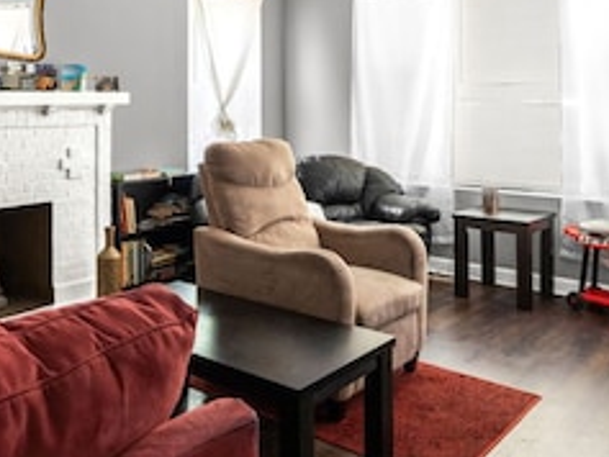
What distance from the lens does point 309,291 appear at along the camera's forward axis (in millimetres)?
2900

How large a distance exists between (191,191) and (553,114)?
2371 mm

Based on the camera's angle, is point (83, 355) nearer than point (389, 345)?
Yes

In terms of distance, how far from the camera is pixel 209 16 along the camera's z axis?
4.89 meters

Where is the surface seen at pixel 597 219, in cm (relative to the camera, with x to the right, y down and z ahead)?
(172, -10, 445)

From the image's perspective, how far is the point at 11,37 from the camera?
12.0 ft

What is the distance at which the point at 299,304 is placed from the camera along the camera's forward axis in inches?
116

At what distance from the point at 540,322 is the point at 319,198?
1.58m

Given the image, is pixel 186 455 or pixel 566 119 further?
pixel 566 119

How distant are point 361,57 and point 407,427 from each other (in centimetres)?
315

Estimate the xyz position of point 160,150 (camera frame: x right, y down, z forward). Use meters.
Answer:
(-1.00, -0.55, 4.70)

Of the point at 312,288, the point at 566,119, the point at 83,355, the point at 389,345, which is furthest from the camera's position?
the point at 566,119

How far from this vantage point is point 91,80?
163 inches

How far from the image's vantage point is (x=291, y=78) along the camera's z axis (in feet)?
18.8

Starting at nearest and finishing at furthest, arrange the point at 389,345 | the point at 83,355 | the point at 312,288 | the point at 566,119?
the point at 83,355
the point at 389,345
the point at 312,288
the point at 566,119

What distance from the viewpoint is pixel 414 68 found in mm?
5036

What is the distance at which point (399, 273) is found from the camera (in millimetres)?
3398

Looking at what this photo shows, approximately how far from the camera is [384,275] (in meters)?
3.32

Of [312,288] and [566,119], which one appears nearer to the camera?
[312,288]

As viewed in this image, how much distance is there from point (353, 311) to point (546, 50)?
2.58m

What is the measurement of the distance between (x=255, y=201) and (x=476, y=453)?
148cm

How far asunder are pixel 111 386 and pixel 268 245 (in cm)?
240

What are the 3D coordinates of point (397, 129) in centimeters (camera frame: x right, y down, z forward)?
(66, -76, 520)
